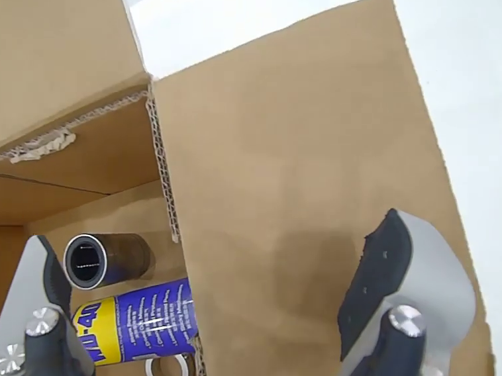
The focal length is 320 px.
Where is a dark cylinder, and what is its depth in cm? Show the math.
Position in the image: (102, 259)
Endpoints: (107, 234), (108, 285)
Apparent span = √((108 - 107)² + (285 - 234)²) = 51 px
Real span ≈ 4.7 cm
Depth = focal length · real span / apparent span = 320 · 4.7 / 51 = 29.5 cm
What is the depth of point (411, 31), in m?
0.270
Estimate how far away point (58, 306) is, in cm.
8.9
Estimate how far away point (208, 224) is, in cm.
15.9
